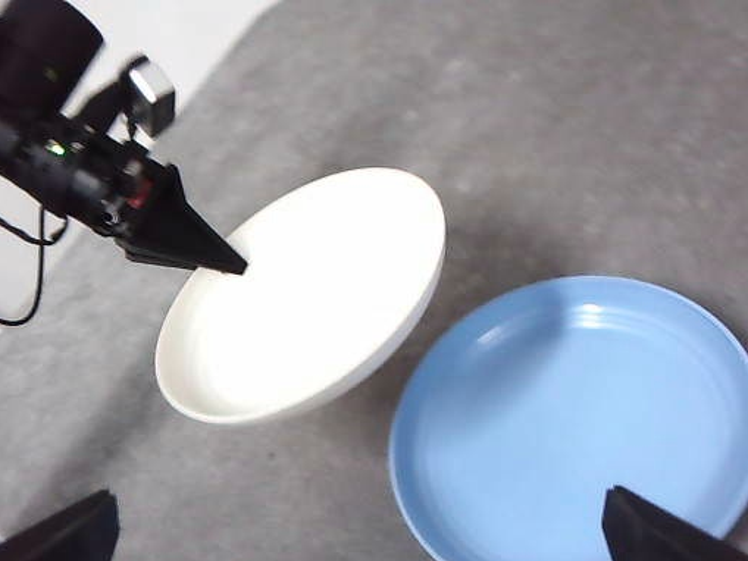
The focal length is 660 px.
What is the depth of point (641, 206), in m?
0.450
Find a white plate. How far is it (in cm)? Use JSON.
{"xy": [306, 295], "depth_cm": 43.2}
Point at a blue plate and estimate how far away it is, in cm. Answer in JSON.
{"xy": [582, 433], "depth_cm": 37.6}
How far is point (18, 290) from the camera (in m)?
1.360
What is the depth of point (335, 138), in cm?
67.7
